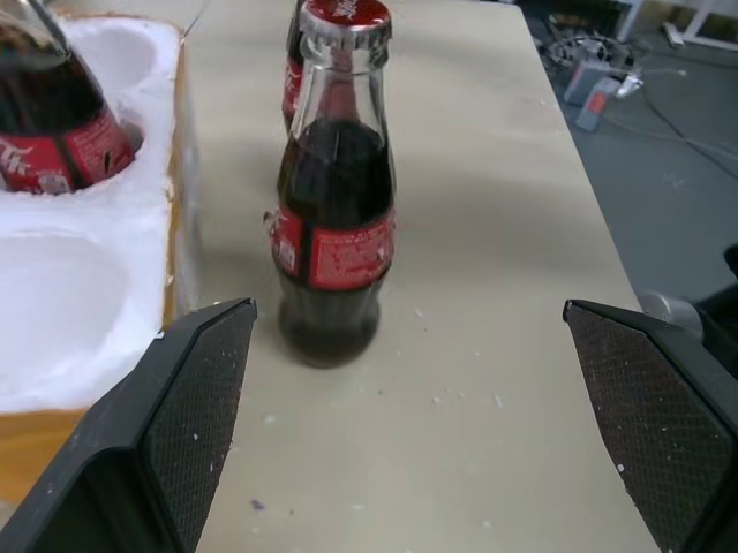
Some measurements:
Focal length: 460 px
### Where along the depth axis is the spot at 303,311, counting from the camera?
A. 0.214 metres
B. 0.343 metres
A.

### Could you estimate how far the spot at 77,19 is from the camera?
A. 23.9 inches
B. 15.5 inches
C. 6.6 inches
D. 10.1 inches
D.

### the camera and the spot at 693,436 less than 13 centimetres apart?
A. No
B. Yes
B.

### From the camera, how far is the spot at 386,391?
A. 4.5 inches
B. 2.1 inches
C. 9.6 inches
C.

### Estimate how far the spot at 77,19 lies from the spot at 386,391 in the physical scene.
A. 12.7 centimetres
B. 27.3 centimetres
B.

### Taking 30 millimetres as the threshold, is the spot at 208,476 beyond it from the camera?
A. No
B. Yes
B.

